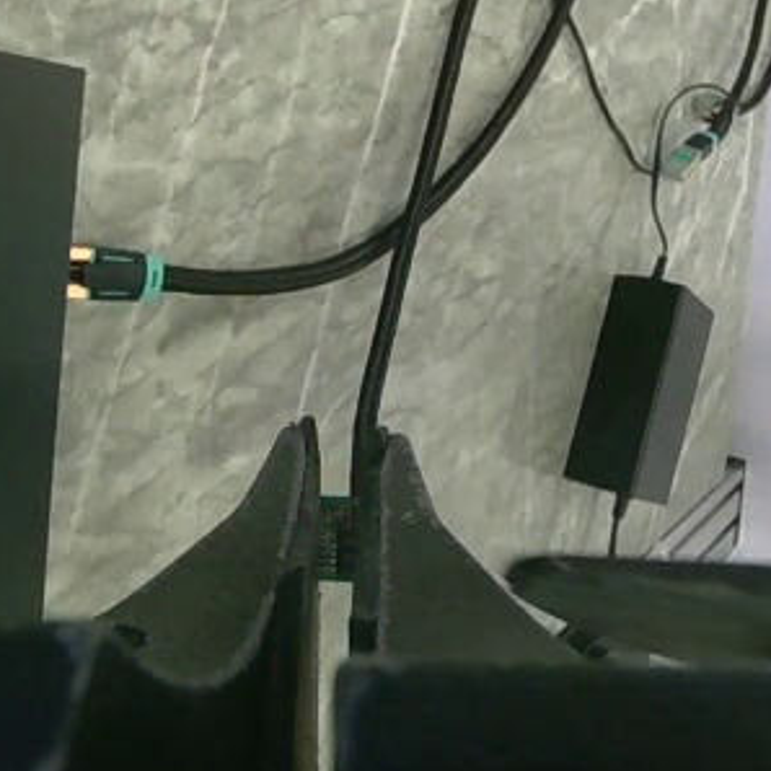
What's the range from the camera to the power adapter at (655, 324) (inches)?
In this image, the depth of the power adapter at (655, 324) is roughly 19.2 in.
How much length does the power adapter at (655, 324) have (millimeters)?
A ruler laid along the power adapter at (655, 324) would read about 104 mm.
